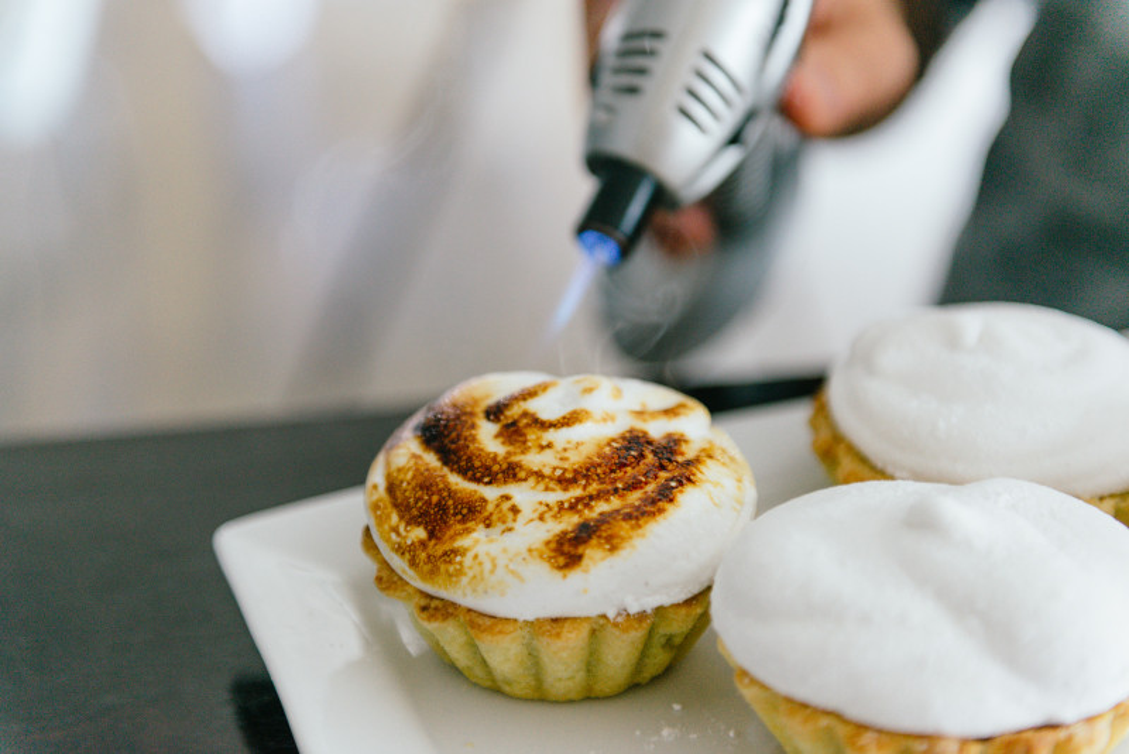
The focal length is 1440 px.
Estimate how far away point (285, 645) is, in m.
0.286
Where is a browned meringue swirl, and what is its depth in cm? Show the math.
Location: (535, 476)
Opposite edges: (369, 504), (727, 448)
Size in the image = √((727 - 369)² + (504 - 448)²) = 362 px
Physical size ≈ 7.1 cm
Depth = focal length · physical size / size in the image = 1440 · 7.1 / 362 = 28.2 cm
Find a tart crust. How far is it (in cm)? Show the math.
Location: (548, 643)
Opposite edges: (376, 583), (689, 648)
Size in the image = √((689 - 376)² + (648 - 583)²) = 320 px
Physical size ≈ 6.1 cm
Depth = focal length · physical size / size in the image = 1440 · 6.1 / 320 = 27.4 cm
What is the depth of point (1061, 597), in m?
0.236
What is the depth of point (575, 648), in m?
0.270
